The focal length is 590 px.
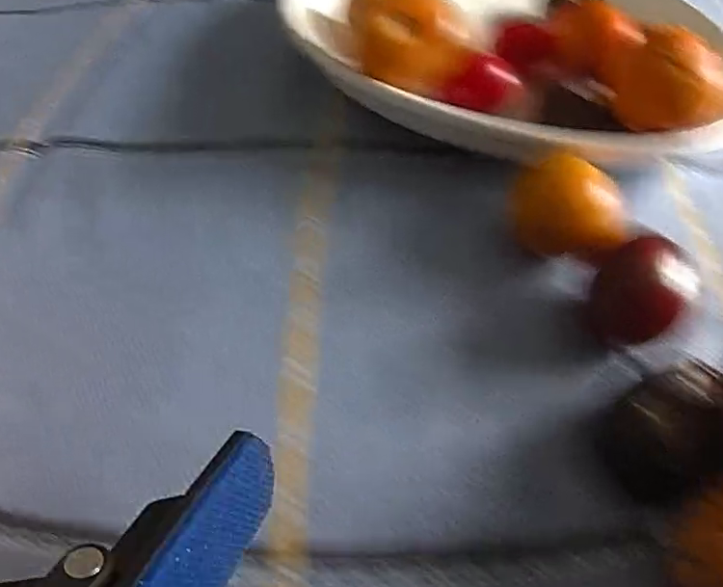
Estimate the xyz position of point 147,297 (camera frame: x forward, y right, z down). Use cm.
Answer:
(19.8, -7.5, 0.2)

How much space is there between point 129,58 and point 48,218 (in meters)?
0.128

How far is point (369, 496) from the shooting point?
0.507 ft

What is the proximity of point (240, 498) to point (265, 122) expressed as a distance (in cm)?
19.4

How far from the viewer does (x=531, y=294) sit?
0.653ft

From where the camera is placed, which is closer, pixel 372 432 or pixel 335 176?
pixel 372 432

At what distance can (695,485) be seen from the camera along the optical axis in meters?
0.136

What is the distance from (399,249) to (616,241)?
0.076 m

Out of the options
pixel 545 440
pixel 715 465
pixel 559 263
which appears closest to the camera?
pixel 715 465

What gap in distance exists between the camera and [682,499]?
0.455ft

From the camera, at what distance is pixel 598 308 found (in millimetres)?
172

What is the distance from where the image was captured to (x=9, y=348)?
0.603ft

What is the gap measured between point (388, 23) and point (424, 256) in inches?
3.54

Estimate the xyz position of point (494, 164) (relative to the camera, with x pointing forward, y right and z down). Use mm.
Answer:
(243, 55, -55)

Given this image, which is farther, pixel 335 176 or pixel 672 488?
pixel 335 176

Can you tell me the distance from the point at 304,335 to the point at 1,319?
4.63 inches

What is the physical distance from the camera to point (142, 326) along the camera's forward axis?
0.191 metres

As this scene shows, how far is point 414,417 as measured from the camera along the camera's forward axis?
170mm

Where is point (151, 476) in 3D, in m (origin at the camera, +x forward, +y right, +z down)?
(0.157, -0.062, 0.051)

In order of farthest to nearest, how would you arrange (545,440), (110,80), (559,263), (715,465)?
(110,80), (559,263), (545,440), (715,465)

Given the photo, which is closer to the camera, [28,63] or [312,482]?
[312,482]

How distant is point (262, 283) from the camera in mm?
202

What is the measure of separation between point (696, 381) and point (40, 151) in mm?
288
